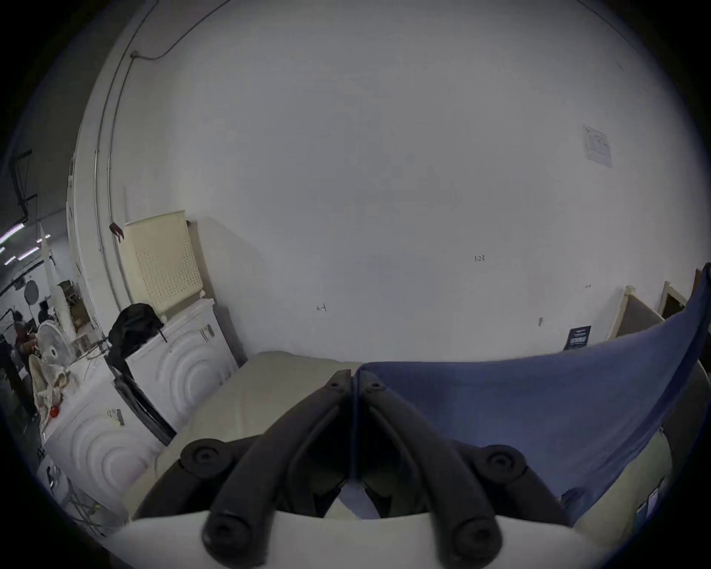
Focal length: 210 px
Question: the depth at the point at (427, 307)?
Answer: 780 mm

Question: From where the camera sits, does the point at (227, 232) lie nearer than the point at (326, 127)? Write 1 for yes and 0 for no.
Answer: 0

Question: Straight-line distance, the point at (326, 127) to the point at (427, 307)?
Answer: 779 mm

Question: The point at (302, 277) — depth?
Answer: 868 mm

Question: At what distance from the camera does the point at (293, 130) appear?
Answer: 645 mm

